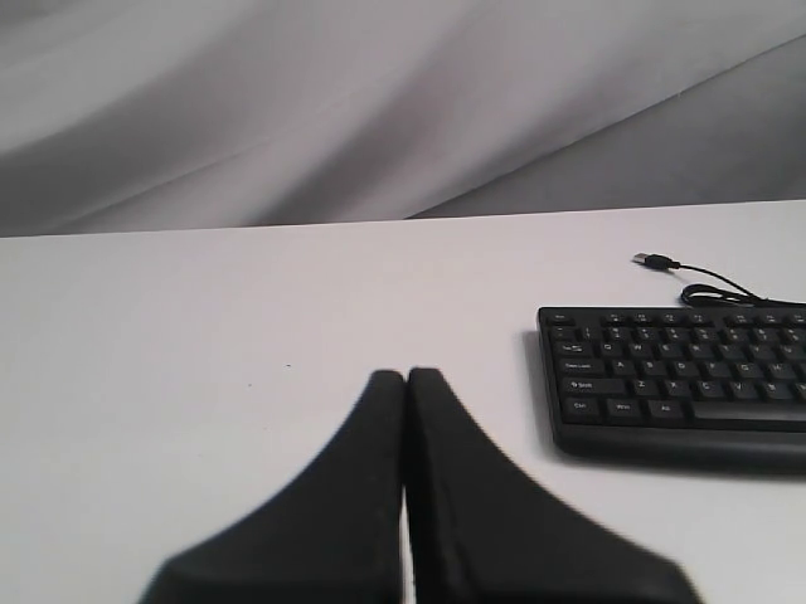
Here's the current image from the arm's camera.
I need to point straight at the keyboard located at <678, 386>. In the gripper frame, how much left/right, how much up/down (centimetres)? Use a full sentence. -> Aligning the claw with the keyboard located at <678, 386> in the gripper's own frame takes 16.2 cm to the right and 12.0 cm down.
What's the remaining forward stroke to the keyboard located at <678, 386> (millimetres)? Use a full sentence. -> Moving straight along its axis, the tool tip reaches the level of the keyboard located at <678, 386> after 222 mm.
